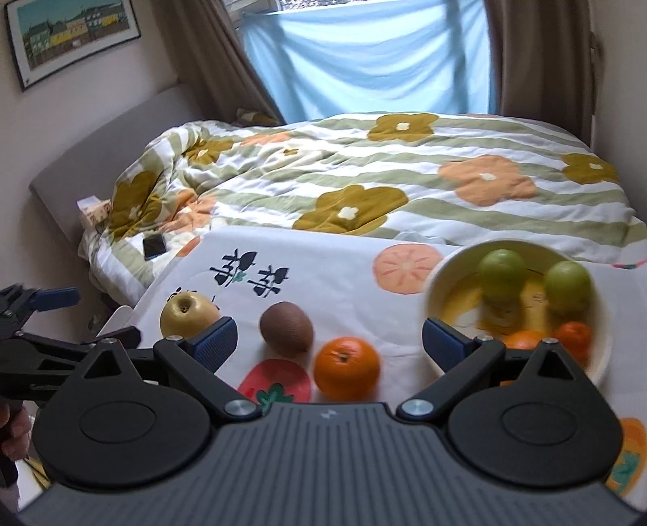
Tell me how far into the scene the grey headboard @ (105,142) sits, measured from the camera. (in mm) 1039
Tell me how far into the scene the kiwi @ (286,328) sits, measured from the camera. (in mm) 285
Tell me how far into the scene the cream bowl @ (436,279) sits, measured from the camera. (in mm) 284
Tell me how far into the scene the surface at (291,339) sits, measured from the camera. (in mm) 279
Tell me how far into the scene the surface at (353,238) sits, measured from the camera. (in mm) 409
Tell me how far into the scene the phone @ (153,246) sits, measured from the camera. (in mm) 891
